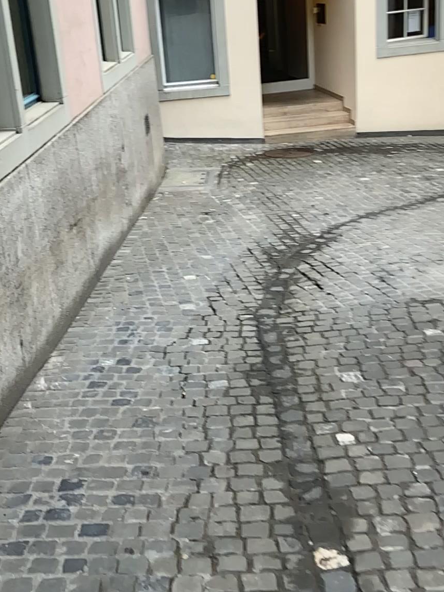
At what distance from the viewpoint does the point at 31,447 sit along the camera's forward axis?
3.49m

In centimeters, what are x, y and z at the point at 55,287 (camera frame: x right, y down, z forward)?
(-96, -5, 477)

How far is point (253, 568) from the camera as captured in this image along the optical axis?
8.59ft

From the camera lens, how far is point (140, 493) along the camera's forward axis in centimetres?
309

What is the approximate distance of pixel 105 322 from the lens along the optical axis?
496 centimetres

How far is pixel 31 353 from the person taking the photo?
4248mm

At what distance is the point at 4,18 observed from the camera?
167 inches

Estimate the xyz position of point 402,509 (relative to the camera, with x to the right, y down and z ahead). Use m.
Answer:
(0.61, 0.72, 2.87)

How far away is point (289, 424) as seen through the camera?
359 centimetres

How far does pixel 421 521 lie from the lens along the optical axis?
9.17 feet

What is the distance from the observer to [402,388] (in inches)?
151
